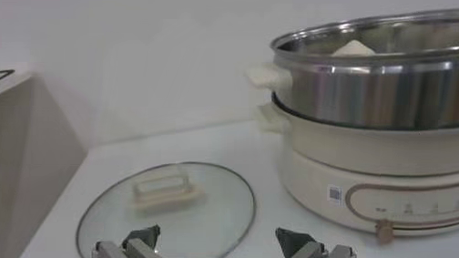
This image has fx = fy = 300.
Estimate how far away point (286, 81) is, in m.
0.35
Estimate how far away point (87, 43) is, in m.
0.65
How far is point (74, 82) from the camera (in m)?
0.68
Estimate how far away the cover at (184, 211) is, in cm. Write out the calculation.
Actual size ≈ 28.2 cm
Endpoints: (80, 218), (255, 207)
Size in the image = √((255 − 80)² + (218 − 207)²) = 175 px
Depth = focal length × actual size / size in the image = 300 × 28.2 / 175 = 48.3 cm
